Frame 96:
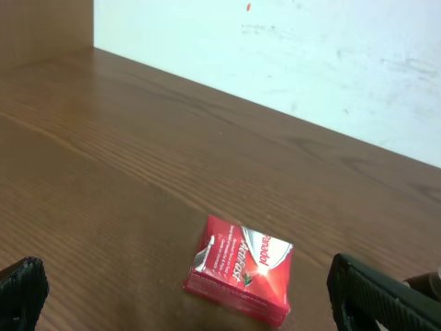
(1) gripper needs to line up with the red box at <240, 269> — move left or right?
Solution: right
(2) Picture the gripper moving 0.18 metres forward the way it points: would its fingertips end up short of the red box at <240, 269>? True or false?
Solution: false
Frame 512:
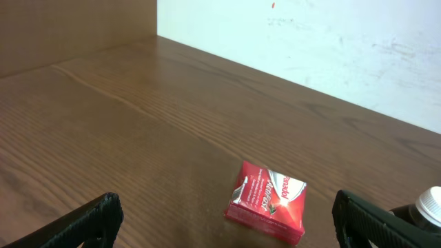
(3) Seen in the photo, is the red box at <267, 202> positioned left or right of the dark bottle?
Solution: left
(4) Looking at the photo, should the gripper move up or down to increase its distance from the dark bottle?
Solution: up
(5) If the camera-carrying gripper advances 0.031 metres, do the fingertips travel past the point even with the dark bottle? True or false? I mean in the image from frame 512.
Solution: false
